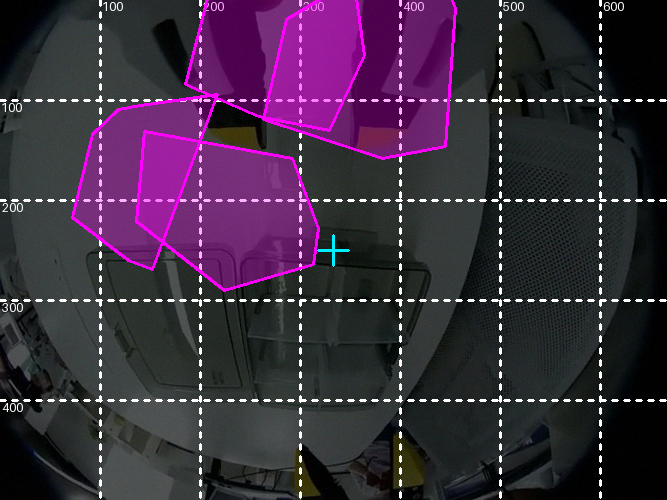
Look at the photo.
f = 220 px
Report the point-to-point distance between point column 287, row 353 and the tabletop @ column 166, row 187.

About 18.1 cm.

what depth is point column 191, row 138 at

About 13.6 cm.

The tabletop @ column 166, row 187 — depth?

About 14.7 cm.

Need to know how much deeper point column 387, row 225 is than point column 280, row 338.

About 3.2 cm.

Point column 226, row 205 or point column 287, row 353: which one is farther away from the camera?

Point column 287, row 353.

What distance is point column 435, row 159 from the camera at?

About 14.3 cm.

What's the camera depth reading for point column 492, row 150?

About 14.1 cm.

